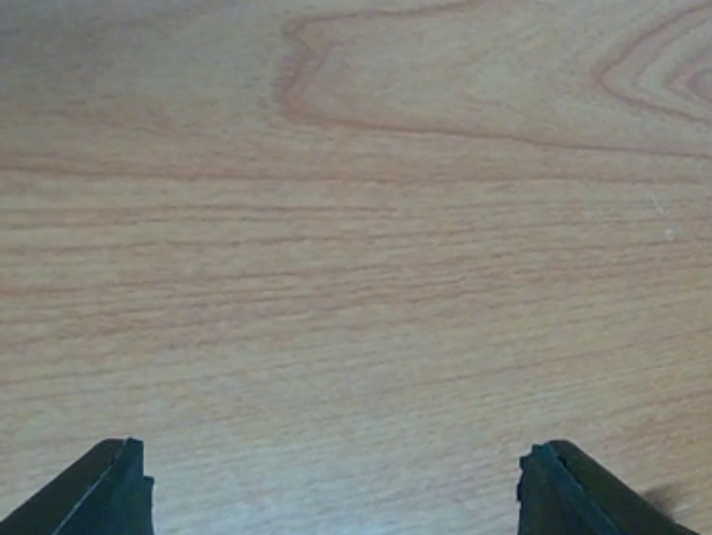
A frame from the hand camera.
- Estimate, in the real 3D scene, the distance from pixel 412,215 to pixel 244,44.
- 5.5 cm
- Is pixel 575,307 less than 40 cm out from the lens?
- yes
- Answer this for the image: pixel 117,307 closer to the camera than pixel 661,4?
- yes
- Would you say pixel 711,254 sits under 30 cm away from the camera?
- yes
